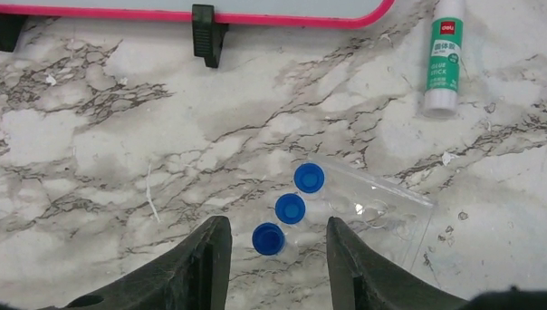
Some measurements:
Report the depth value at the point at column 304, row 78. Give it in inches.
Roughly 10.5 inches
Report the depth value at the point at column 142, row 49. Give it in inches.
Roughly 11.3 inches
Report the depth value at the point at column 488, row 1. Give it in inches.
Roughly 10.4 inches
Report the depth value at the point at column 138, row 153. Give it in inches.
Roughly 10.7 inches
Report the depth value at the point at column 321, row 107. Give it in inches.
Roughly 10.3 inches
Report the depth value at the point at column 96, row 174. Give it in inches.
Roughly 10.7 inches
